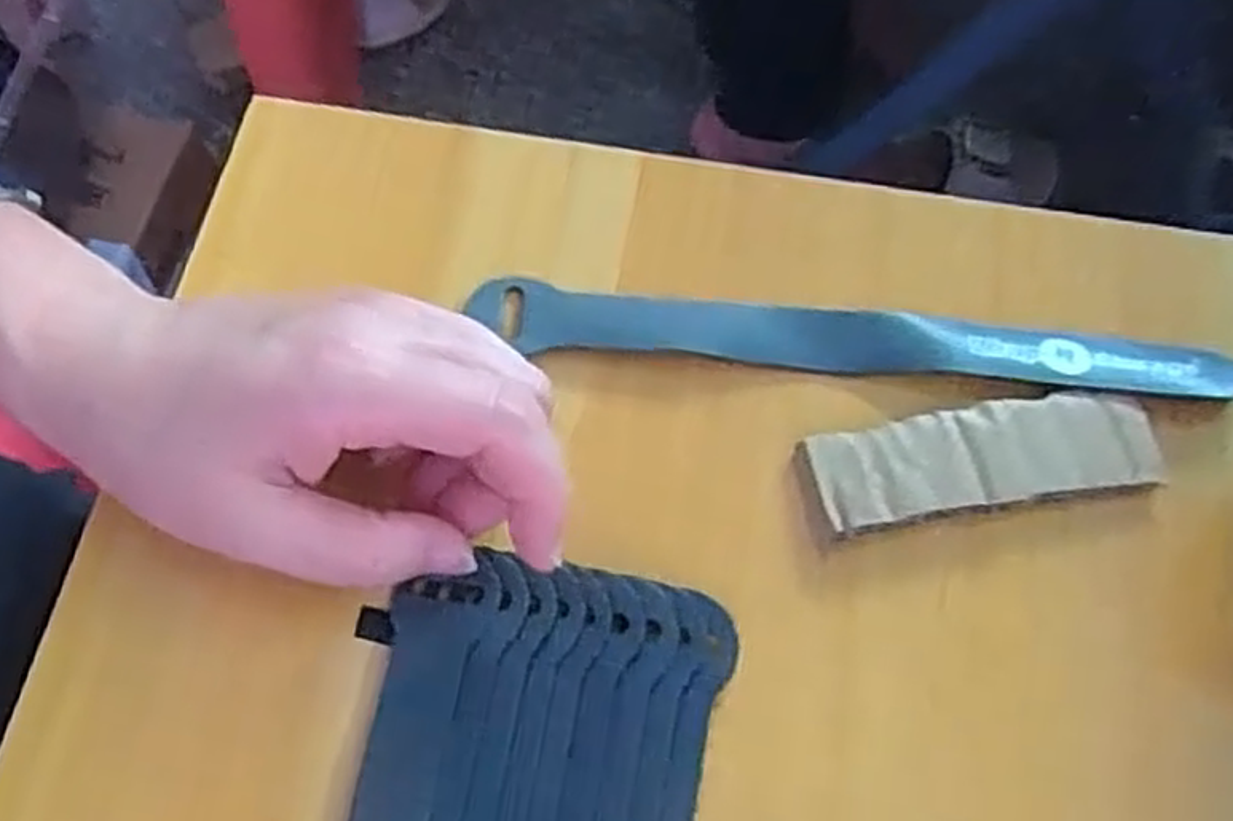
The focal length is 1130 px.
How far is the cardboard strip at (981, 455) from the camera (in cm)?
28.9
